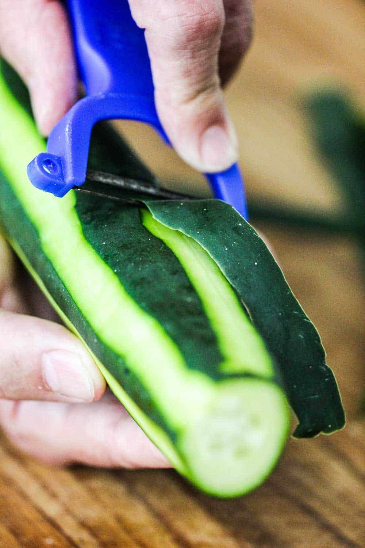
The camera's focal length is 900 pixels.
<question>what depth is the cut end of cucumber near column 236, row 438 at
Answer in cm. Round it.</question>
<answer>26 centimetres</answer>
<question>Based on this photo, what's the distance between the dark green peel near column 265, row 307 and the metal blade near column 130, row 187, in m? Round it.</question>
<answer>0.08 metres</answer>
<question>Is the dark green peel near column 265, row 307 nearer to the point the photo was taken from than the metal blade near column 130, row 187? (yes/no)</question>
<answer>yes</answer>
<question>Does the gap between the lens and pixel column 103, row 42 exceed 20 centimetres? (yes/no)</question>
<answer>yes</answer>
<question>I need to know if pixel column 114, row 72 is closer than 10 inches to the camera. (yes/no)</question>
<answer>no</answer>
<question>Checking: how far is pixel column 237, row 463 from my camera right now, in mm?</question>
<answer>258 millimetres</answer>
